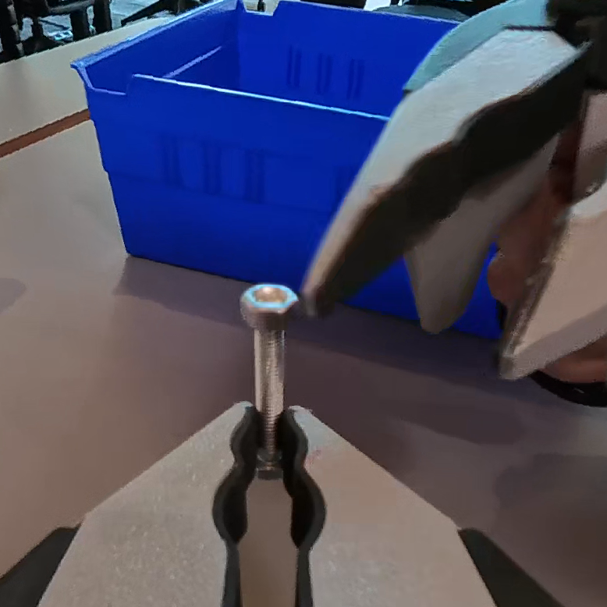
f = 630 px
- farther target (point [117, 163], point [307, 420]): point [117, 163]
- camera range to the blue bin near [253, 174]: 33 centimetres
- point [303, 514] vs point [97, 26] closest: point [303, 514]
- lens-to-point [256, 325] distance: 12 centimetres
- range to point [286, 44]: 51 centimetres
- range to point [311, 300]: 12 centimetres
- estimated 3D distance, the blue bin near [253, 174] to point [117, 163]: 8 centimetres
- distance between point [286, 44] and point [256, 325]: 43 centimetres
